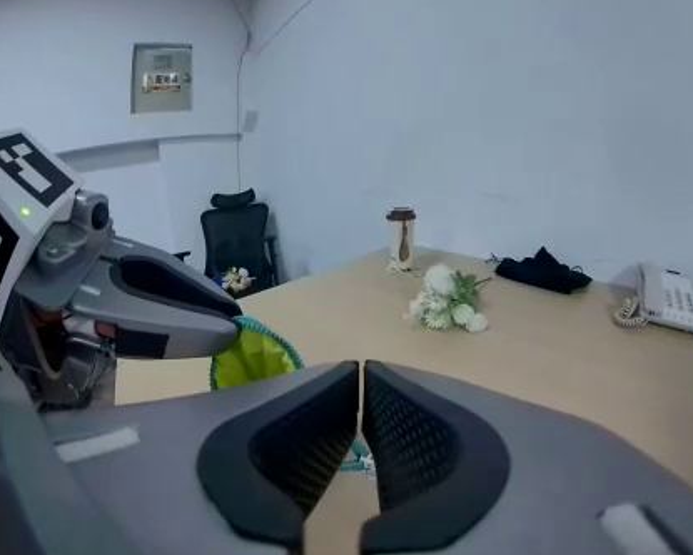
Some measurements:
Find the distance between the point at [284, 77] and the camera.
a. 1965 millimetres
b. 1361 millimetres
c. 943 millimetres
b
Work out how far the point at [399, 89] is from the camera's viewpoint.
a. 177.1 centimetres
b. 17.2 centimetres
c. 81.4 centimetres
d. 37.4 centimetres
c
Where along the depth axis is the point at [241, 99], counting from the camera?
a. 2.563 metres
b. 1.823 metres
b
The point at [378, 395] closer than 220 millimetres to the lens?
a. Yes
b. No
a
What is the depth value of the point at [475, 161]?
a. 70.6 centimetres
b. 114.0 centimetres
a
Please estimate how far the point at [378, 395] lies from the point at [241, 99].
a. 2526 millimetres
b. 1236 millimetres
a
